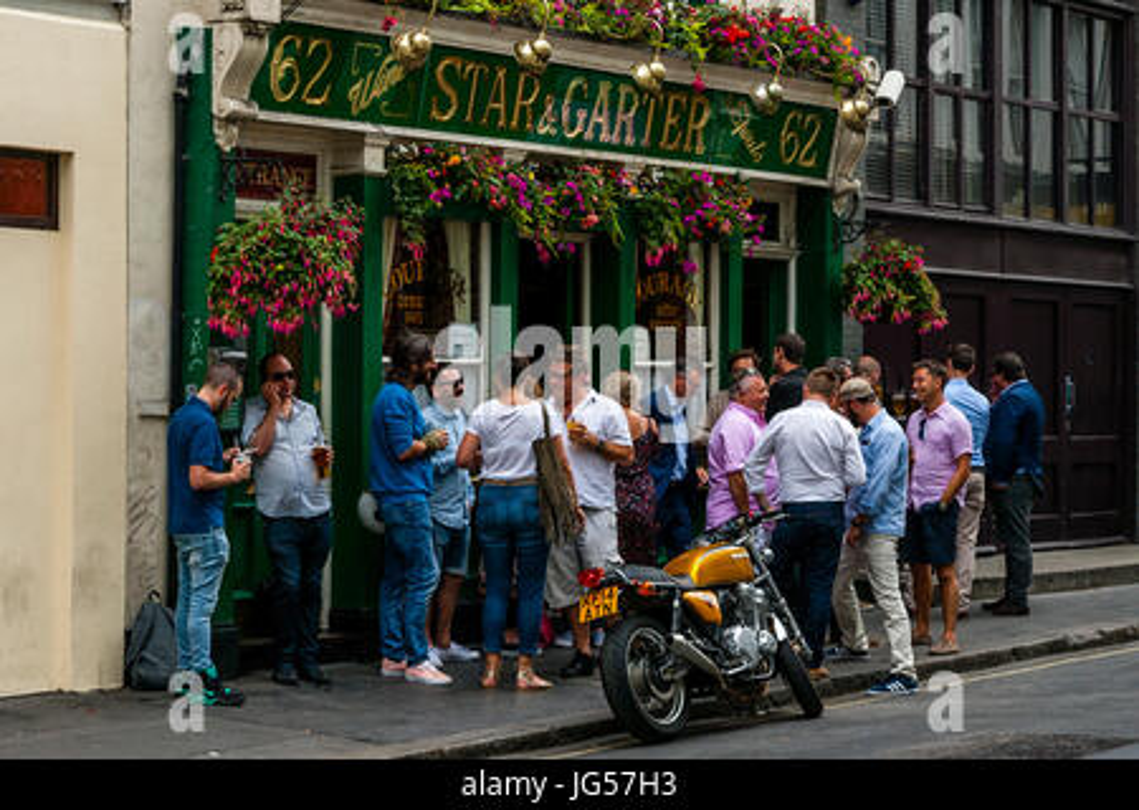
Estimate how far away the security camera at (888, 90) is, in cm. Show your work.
Edge pixels: (897, 69), (883, 106)
Actual size ≈ 32.0 cm
Apparent size = √((897 - 883)² + (106 - 69)²) = 40 px
Focal length ≈ 2070 px
Depth = focal length · actual size / apparent size = 2070 · 32.0 / 40 = 1656.0 cm
